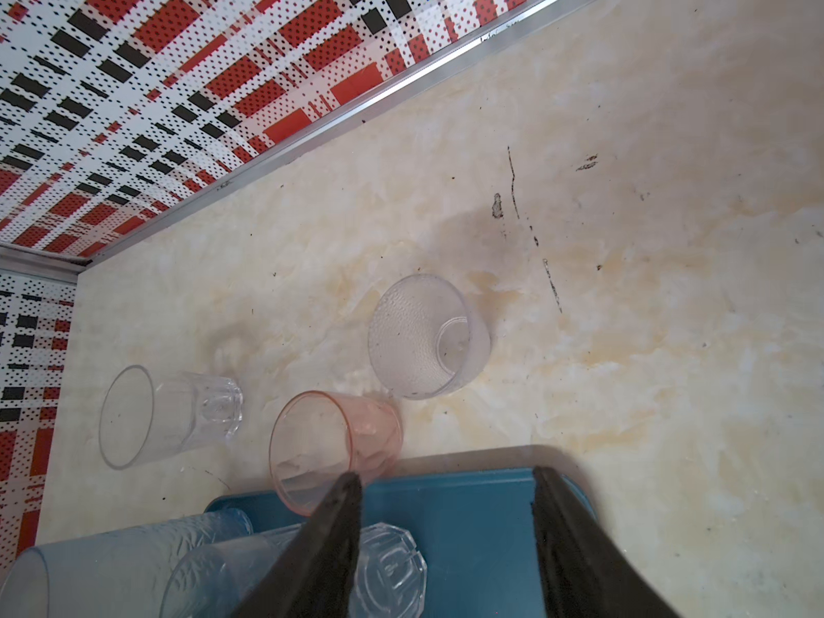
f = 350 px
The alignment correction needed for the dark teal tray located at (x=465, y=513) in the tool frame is 1.5 cm to the right and 15.5 cm down.
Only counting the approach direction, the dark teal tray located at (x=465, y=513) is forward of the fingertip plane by 10.2 cm.
